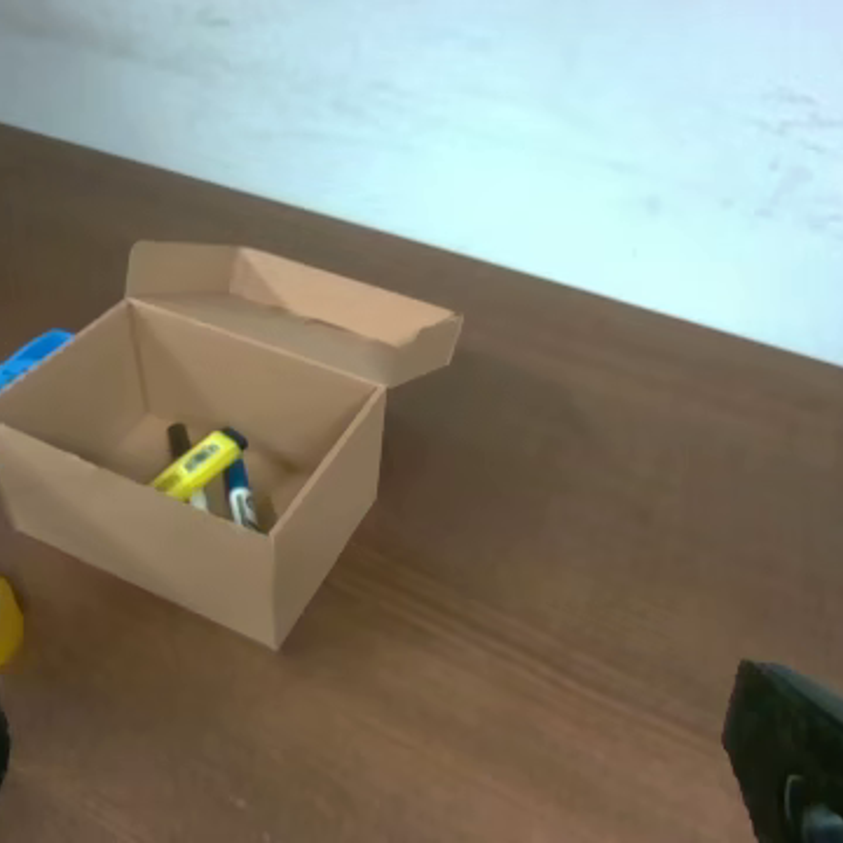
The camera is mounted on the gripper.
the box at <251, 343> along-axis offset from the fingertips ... 15.2 in
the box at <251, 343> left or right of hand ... Left
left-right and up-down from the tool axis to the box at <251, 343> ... Left 3.1 in, then down 3.4 in
